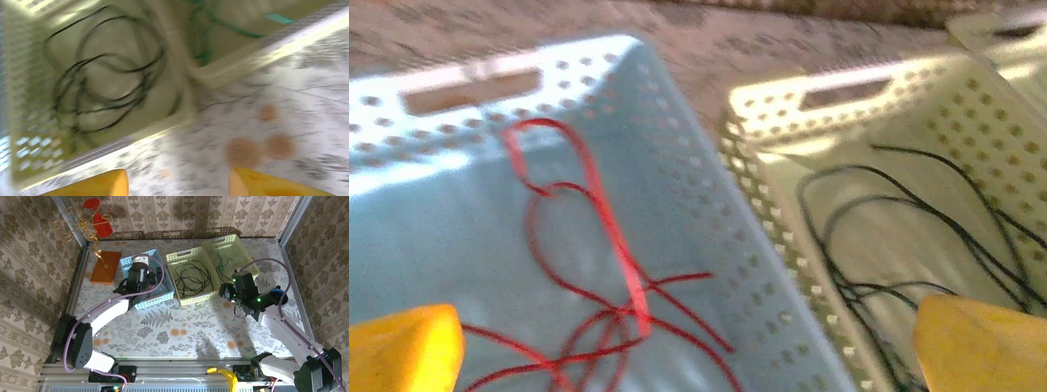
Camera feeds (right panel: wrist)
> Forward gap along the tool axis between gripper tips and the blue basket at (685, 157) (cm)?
16.4
